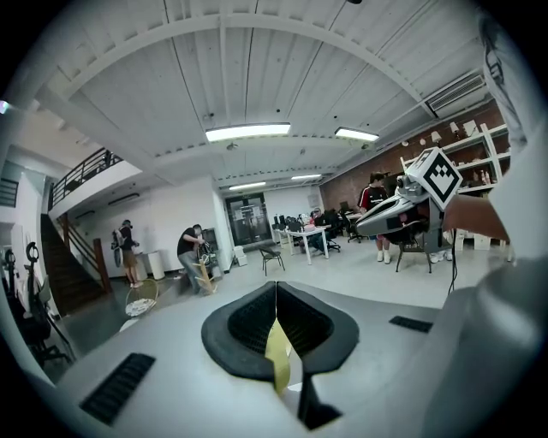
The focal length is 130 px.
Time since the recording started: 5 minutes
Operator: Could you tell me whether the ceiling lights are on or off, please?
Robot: They are on.
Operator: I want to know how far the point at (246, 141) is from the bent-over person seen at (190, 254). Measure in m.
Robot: 2.42
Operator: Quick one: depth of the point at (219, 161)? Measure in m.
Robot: 2.89
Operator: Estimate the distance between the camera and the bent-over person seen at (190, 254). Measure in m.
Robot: 2.08
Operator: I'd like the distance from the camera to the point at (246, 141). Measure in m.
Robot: 2.33
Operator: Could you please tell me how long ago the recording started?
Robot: 5 minutes ago.
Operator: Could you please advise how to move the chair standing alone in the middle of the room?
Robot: Lift it by the backrest and seat.
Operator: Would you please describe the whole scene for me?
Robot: This is a wide fisheye view of a bright, workshop-like room with white walls and a pale ceiling. Several people are standing around, with desks and chairs towards the back and shelves along a brick-coloured wall on the right. A staircase rises on the left, and dark gripper fingers are in the foreground.
